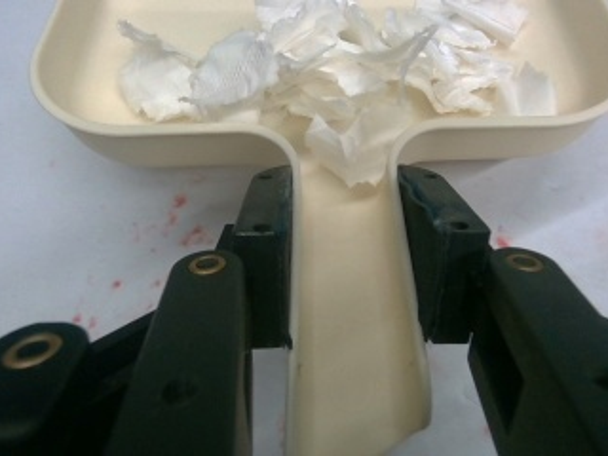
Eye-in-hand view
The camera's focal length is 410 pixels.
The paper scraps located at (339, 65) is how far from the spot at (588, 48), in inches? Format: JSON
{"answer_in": 2.9}
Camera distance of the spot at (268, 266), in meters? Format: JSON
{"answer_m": 0.076}
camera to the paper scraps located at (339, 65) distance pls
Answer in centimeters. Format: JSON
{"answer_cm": 12.1}
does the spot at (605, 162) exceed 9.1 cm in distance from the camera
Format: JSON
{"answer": true}
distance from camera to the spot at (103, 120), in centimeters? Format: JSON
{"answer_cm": 12.4}
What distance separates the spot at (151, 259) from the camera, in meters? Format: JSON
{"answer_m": 0.142}
